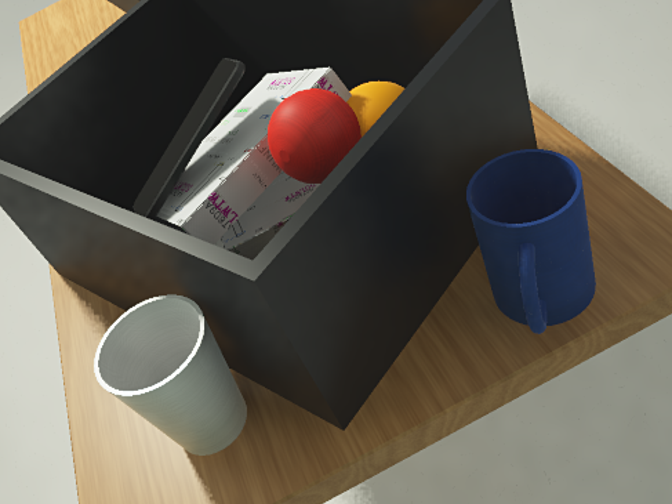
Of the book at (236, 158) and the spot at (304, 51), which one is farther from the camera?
spot at (304, 51)

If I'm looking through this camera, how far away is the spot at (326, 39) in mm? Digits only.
706

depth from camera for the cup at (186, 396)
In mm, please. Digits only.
509

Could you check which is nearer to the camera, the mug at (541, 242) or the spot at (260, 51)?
mug at (541, 242)

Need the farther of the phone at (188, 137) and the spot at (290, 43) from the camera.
spot at (290, 43)

